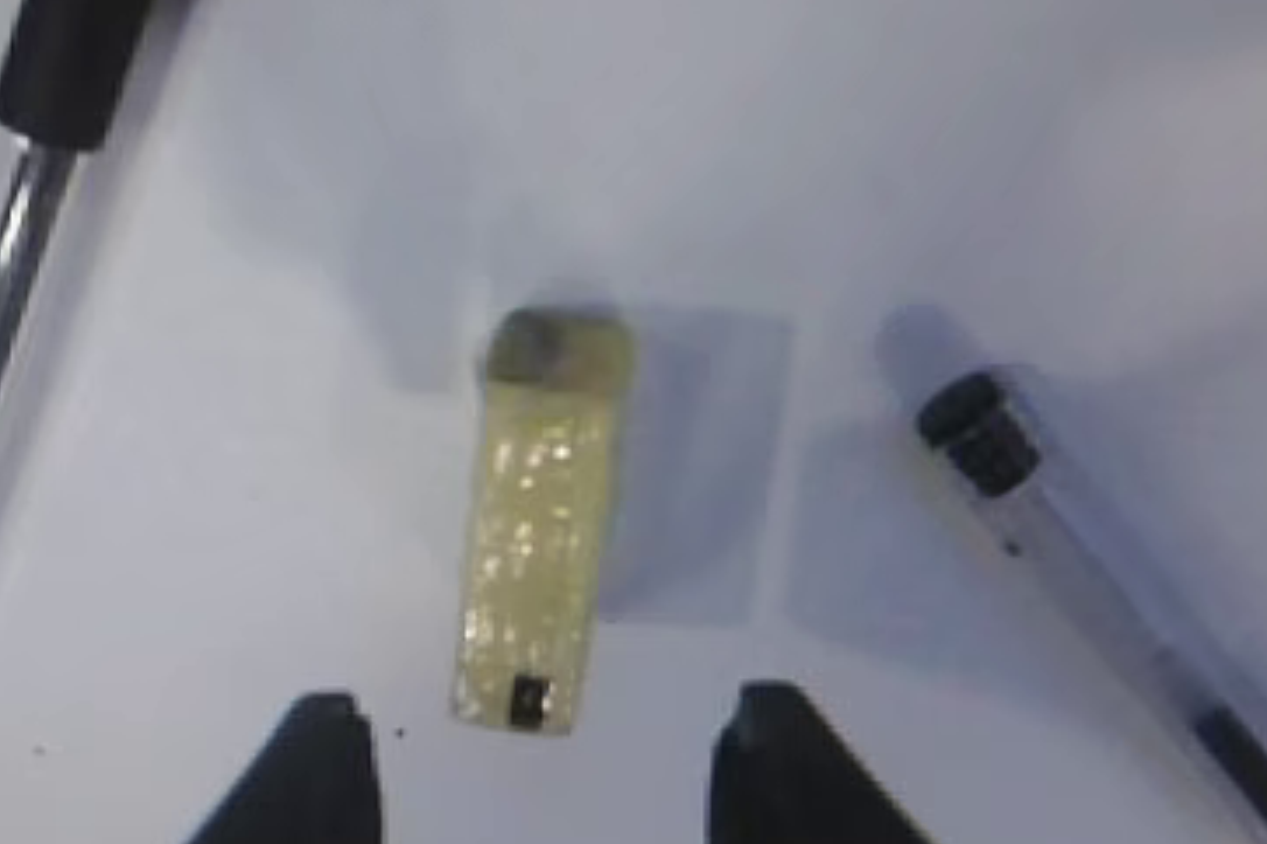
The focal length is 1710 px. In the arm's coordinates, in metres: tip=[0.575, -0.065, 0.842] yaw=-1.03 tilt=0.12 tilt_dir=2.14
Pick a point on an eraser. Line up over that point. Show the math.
Eraser: at (544, 516)
Spot straight below the gripper: (563, 555)
Gap right in the image ≈ -0.002 m
Gap up in the image ≈ 0.003 m
Image right, in the arm's axes = (cos(yaw), sin(yaw)) = (cos(-1.03), sin(-1.03)) = (0.515, -0.857)
Image up, in the arm's axes = (-sin(yaw), cos(yaw)) = (0.857, 0.515)
Move = gap right · image right + gap up · image up = -0.002 · (0.515, -0.857) + 0.003 · (0.857, 0.515) = (0.002, 0.003) m
Target = tip + move = (0.575, -0.065) + (0.002, 0.003) = (0.577, -0.062) m
Distance to move = √(0.002² + 0.003²) = 0.004 m
Lined up before the move (within 0.02 m)? 0.004 < 0.02, so yes
